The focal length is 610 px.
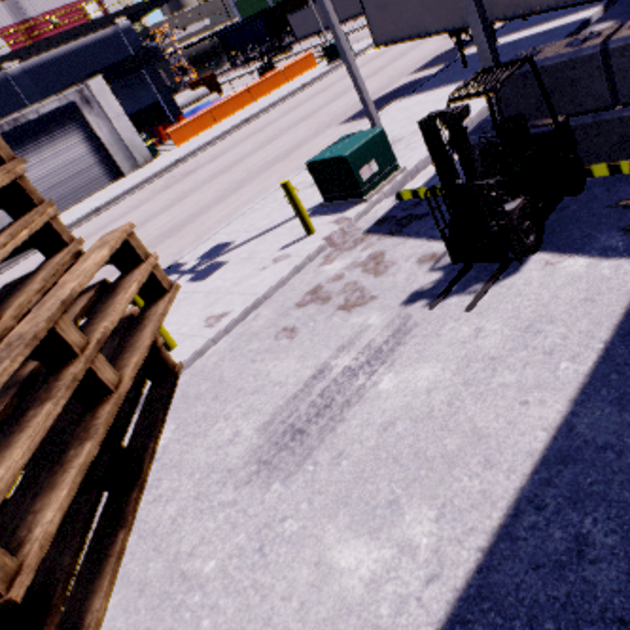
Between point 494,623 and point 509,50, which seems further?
point 509,50

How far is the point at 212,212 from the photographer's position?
780 inches

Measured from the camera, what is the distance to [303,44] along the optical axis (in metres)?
78.0

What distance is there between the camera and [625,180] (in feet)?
28.1

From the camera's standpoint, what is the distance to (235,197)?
796 inches

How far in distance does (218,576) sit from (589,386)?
3.97 meters

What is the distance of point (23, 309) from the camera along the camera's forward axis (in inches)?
105

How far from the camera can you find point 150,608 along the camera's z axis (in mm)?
5990

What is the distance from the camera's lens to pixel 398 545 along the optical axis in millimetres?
5078

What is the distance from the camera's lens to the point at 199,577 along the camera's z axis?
19.7 feet

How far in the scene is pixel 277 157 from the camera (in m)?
22.8

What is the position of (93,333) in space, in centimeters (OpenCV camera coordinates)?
(-86, 8, 260)

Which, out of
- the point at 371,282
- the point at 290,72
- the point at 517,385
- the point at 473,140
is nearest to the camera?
the point at 517,385

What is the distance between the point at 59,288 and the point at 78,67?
44517mm

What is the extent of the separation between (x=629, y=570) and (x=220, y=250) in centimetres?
1215

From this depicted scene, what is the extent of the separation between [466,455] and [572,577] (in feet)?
5.45

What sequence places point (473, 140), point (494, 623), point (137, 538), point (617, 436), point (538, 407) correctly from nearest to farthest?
point (494, 623), point (617, 436), point (538, 407), point (137, 538), point (473, 140)

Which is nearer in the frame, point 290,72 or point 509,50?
point 509,50

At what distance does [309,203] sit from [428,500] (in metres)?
10.4

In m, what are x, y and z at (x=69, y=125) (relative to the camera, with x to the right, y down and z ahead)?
(-12.42, -9.81, 34.25)

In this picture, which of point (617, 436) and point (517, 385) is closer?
point (617, 436)

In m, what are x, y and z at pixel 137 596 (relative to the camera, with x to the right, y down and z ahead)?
(-1.69, 2.77, 6.22)

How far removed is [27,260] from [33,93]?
1740 cm
